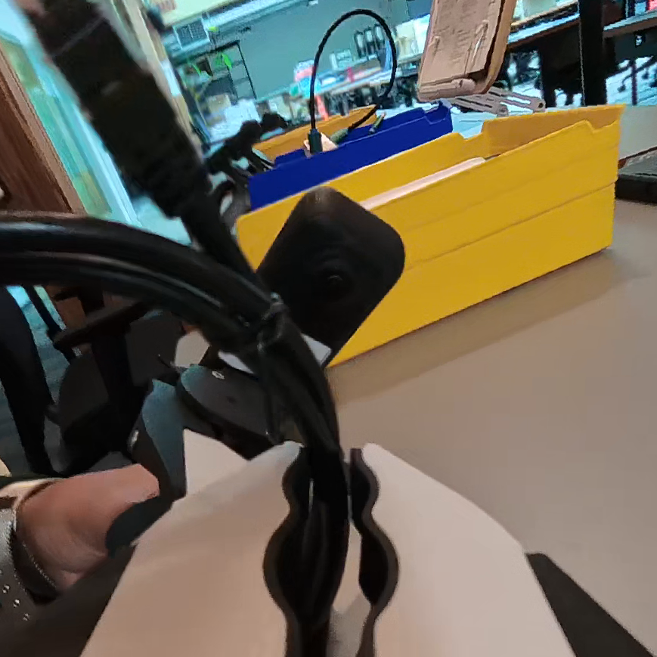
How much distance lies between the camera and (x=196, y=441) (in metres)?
0.197

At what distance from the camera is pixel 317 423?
4.59 inches

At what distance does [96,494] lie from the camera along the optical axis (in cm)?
24.9

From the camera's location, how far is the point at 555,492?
0.893ft

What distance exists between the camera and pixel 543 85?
439.3 cm

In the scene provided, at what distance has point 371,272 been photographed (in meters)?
0.241

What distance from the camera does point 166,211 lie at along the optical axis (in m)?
0.099

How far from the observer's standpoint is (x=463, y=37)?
1.243 m

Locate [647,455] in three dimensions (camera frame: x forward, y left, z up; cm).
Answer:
(27.8, -15.0, -6.1)

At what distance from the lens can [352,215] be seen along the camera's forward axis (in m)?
0.235

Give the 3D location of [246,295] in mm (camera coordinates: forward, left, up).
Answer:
(104, 13, 4)
